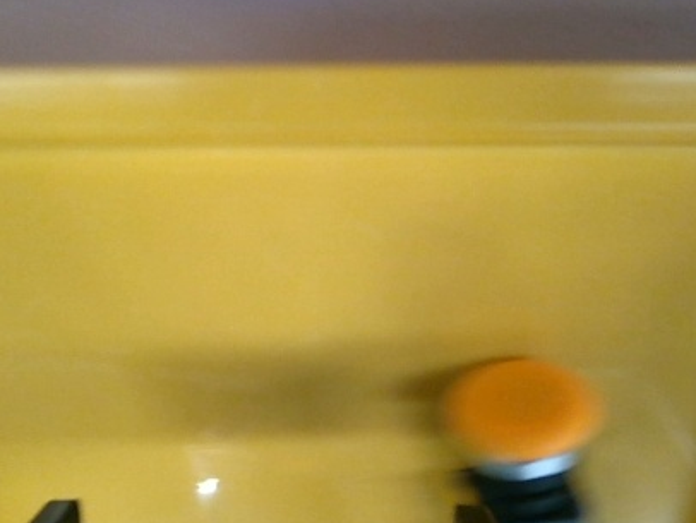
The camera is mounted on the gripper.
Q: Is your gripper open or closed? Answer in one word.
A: Open
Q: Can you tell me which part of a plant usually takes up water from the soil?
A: The roots
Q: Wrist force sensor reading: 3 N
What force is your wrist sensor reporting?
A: My wrist sensor is reporting a force of 3 N.
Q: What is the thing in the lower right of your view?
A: It is a black object with a rounded orange top and a silvery band beneath it.
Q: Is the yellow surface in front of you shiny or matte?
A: The yellow surface is shiny, with a bright reflection on it.
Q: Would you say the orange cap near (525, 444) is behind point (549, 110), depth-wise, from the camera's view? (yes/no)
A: yes
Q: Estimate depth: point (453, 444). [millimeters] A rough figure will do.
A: 222 mm
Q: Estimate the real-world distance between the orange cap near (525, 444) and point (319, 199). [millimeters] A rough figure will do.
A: 90 mm
